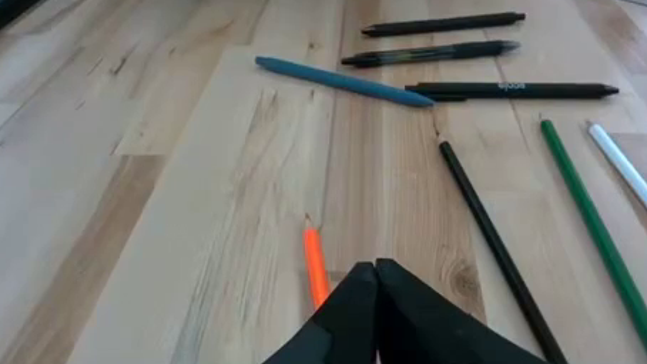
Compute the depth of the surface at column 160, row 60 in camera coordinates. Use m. 0.386
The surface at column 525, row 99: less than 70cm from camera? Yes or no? Yes.
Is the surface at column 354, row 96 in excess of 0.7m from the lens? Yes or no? No.
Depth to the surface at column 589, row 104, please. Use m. 0.313
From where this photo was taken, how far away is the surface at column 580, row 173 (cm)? 26.3
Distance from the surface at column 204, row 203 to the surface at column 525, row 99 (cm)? 22.7
